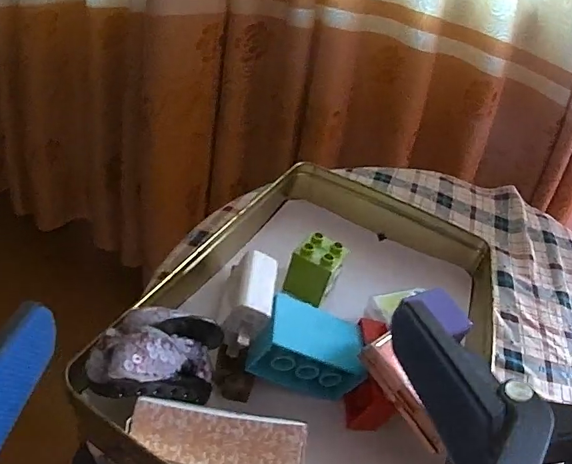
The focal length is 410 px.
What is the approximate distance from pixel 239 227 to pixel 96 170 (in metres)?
0.74

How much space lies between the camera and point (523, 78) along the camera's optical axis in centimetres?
65.9

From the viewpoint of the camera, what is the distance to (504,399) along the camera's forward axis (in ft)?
0.24

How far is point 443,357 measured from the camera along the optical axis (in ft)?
0.29

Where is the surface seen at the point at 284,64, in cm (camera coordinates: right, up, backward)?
(0.3, 30.5, -70.4)

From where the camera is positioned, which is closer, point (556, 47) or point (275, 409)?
point (275, 409)

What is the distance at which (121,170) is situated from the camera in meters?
0.90

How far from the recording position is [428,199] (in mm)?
467

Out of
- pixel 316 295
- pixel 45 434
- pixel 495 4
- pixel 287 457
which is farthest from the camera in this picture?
pixel 45 434

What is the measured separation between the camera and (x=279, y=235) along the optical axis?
1.142 feet

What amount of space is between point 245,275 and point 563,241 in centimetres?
44.3

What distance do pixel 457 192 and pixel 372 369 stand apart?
0.35 metres

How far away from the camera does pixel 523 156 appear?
0.71 meters

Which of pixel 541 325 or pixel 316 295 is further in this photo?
pixel 541 325

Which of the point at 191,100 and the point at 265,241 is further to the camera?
the point at 191,100

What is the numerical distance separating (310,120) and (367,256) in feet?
1.52

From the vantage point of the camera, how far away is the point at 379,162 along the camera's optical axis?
0.78m

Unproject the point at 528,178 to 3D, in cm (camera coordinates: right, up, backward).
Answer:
(49.8, 9.3, -72.0)

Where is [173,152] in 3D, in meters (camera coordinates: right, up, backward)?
(-0.220, 0.155, -0.765)

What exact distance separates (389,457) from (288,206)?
0.24 metres

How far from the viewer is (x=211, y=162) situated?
85.2 centimetres

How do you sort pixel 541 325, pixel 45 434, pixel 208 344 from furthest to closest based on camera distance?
pixel 45 434
pixel 541 325
pixel 208 344

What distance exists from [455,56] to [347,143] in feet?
0.91
